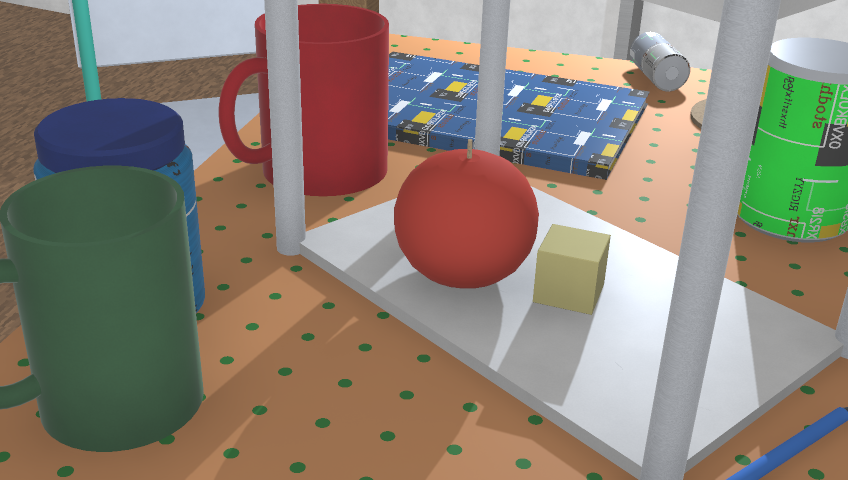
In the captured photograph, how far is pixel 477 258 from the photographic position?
51.2 centimetres

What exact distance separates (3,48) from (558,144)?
341.6 centimetres

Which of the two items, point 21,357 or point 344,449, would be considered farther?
point 21,357

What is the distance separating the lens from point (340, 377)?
48.9 cm

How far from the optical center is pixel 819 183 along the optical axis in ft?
1.96

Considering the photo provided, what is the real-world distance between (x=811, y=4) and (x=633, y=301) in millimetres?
226

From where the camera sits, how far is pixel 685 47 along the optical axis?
9.980 feet

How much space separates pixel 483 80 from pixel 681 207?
0.508 ft

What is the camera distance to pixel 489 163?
0.52 metres

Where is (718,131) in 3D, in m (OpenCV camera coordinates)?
(0.099, -0.037, 0.337)

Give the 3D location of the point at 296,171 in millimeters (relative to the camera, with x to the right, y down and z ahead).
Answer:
(-72, -39, 566)

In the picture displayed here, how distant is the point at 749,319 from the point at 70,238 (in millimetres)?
345

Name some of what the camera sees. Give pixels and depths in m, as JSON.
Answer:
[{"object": "mug", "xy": [327, 99], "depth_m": 0.626}, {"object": "battery", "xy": [660, 61], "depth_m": 0.833}]

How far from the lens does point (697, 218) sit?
35.4 cm

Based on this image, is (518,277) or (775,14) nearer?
(775,14)

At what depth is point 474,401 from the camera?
476 mm

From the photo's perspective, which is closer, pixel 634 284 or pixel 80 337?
pixel 80 337

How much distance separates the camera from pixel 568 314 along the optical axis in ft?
1.74
